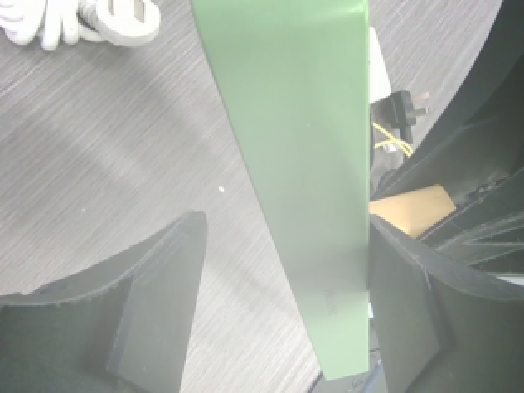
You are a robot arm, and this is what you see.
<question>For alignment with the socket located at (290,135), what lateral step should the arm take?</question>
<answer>Right 0.3 cm</answer>
